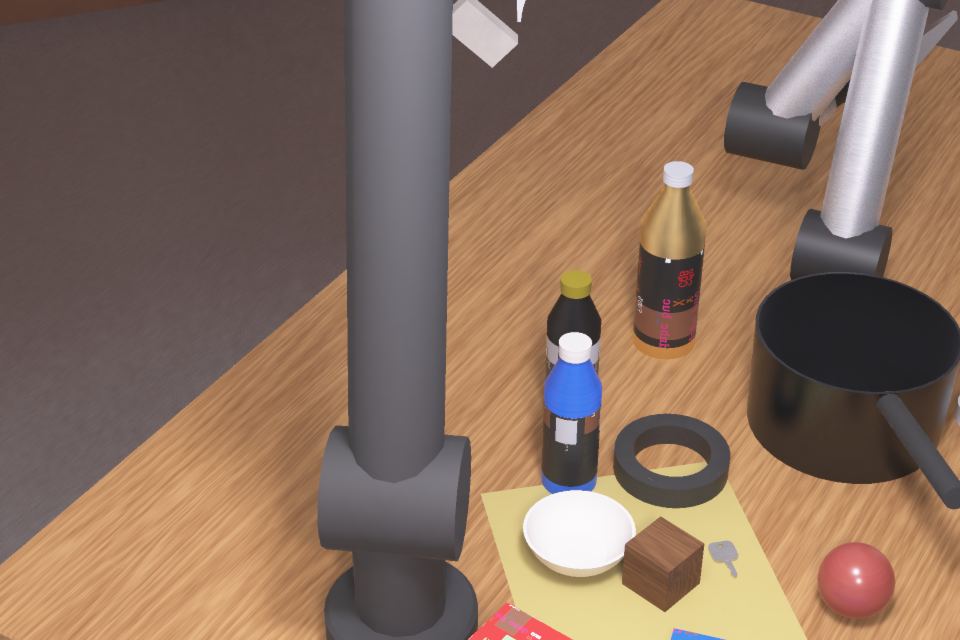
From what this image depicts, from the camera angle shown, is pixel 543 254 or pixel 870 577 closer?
pixel 870 577

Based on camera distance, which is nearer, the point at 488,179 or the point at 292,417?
the point at 292,417

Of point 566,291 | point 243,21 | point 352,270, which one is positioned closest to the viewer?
point 352,270

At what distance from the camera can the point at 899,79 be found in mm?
1621

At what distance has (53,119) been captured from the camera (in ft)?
13.01

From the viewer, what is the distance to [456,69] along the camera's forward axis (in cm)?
418.6

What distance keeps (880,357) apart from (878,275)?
8.7 cm

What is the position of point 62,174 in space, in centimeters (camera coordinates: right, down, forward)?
(-98.4, -34.3, 375.4)

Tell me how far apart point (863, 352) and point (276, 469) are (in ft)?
2.06

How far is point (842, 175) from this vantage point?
1.66 m

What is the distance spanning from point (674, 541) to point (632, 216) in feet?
2.02

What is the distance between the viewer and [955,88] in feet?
7.23

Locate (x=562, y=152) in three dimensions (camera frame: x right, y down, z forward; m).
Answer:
(0.107, -0.217, 2.060)

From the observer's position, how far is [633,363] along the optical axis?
67.03 inches

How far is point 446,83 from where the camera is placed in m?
1.13

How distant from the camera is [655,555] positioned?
1.40 m

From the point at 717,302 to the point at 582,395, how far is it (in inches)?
15.13

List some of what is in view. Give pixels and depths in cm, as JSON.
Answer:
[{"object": "bottle", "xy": [571, 418], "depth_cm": 147.2}, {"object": "ball", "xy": [856, 580], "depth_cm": 136.6}]
